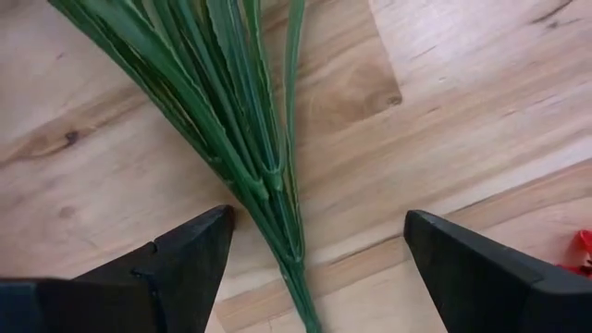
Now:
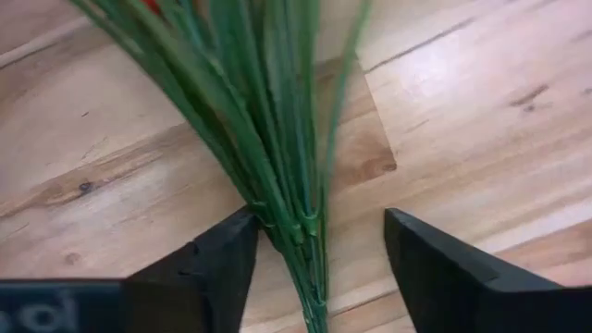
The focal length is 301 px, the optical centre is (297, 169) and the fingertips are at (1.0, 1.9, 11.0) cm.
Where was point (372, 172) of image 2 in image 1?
[376, 106]
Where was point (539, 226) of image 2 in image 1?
[555, 159]
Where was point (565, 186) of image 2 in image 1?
[586, 114]
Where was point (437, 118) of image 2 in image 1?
[446, 42]
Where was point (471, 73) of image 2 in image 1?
out of view
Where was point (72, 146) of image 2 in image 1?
[51, 94]
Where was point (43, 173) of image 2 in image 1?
[25, 122]
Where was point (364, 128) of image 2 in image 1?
[366, 56]
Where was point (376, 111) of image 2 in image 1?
[379, 37]
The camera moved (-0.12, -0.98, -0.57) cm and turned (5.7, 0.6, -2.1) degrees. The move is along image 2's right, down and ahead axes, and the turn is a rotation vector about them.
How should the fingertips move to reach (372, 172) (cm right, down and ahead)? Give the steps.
In image 1: (376, 106)
Lens distortion: small
Without the rotation = (376, 106) rotated by (-5.7, -0.6, 2.1) degrees = (373, 140)
Parallax in y = 140 - 172 = -32 px
Pixels from centre = 140 - 169 = -29 px
Depth = (focal length × move down - pixels from centre × move ahead) / parallax = (301 × (-0.98) - (-29) × (-0.57)) / (-32) = (-294.98 - 16.53) / (-32) = -311.51 / (-32) = 9.7 cm
Right of the camera = (x - centre x) × depth / focal length = (372 - 297) × 9.7 / 301 = 2.4 cm
Down from the camera = (y - centre y) × depth / focal length = (172 - 169) × 9.7 / 301 = 0.1 cm
Offset = (right, down, depth) - fingertips = (2.4, 0.1, 9.7) - (1.0, 1.9, 11.0) = (1.4, -1.8, -1.3) cm
Would closing now pinch that exact spot? no
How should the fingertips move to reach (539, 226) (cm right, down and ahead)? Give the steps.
In image 1: (555, 159)
Lens distortion: small
Without the rotation = (555, 159) rotated by (-5.7, -0.6, 2.1) degrees = (550, 198)
Parallax in y = 198 - 226 = -28 px
Pixels from centre = 198 - 169 = 29 px
Depth = (focal length × move down - pixels from centre × move ahead) / parallax = (301 × (-0.98) - 29 × (-0.57)) / (-28) = (-294.98 - (-16.53)) / (-28) = -278.45 / (-28) = 9.9 cm
Right of the camera = (x - centre x) × depth / focal length = (539 - 297) × 9.9 / 301 = 8.0 cm
Down from the camera = (y - centre y) × depth / focal length = (226 - 169) × 9.9 / 301 = 1.9 cm
Offset = (right, down, depth) - fingertips = (8.0, 1.9, 9.9) - (1.0, 1.9, 11.0) = (7.0, 0.0, -1.1) cm
Would closing now pinch that exact spot? no
